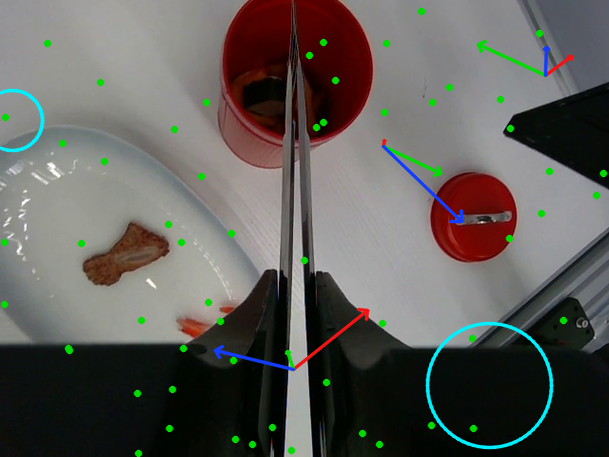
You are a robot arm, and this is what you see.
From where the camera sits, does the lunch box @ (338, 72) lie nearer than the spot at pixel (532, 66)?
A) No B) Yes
B) Yes
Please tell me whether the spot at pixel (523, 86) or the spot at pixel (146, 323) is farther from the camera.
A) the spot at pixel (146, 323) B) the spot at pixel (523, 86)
B) the spot at pixel (523, 86)
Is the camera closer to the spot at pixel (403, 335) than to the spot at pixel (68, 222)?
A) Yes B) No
B) No
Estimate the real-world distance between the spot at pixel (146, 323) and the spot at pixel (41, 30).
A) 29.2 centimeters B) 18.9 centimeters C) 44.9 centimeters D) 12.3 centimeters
A) 29.2 centimeters
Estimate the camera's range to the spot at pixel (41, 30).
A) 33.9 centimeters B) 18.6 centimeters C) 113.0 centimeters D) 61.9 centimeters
A) 33.9 centimeters
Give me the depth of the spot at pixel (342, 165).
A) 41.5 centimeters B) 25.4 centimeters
A) 41.5 centimeters
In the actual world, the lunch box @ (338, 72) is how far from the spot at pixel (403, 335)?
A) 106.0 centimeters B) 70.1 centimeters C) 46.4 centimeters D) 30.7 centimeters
D) 30.7 centimeters
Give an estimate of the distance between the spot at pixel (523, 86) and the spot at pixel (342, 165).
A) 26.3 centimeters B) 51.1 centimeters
A) 26.3 centimeters
